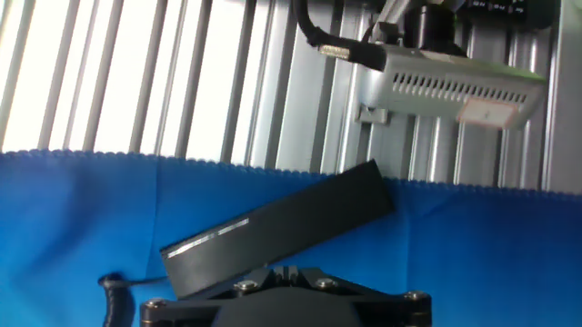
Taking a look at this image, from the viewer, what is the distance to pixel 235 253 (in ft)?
1.066

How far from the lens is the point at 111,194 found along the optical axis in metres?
0.346

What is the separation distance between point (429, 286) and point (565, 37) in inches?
10.03

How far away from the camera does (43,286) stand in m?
0.343

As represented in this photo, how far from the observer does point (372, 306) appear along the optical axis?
0.376 feet

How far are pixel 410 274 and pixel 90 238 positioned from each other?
0.890ft

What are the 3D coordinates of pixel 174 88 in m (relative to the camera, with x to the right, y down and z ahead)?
(-0.107, -0.064, 0.368)

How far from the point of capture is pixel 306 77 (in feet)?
1.211

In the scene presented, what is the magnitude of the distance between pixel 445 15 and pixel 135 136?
26.9cm

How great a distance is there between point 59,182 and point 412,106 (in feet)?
0.974

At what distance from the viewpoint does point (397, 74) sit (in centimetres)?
17.7

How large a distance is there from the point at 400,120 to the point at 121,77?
9.90 inches

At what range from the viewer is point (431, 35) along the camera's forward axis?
212 mm

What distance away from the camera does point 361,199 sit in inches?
12.95

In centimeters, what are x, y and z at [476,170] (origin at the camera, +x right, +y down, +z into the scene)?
(15.9, 0.9, 35.8)

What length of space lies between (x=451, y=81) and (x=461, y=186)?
202 millimetres

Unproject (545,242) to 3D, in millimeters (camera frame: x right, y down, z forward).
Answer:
(214, 71, 352)

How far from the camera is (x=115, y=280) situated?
0.344 metres
